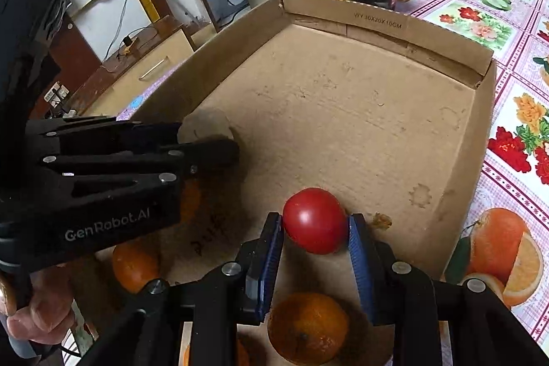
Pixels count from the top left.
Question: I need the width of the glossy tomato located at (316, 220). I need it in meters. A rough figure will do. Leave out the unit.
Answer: 0.03

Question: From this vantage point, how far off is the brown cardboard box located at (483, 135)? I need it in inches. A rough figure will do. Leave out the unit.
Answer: 5

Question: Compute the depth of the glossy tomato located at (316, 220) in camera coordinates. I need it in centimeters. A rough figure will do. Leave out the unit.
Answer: 11

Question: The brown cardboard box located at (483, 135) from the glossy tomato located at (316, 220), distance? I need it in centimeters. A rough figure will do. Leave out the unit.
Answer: 10

